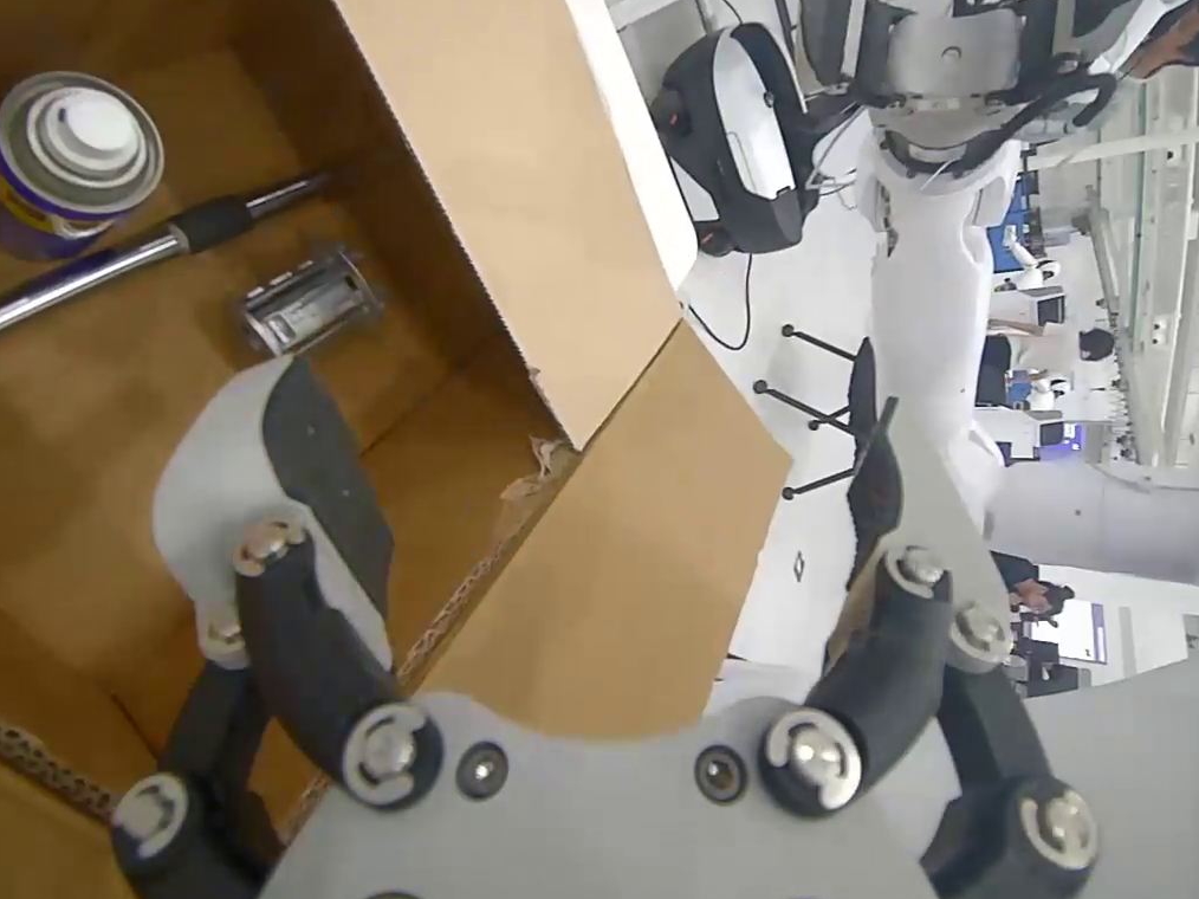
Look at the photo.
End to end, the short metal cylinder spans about 6.0 centimeters.
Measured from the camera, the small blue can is 17.8 centimeters away.
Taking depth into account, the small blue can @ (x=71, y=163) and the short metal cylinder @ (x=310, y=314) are 11.2 centimeters apart.
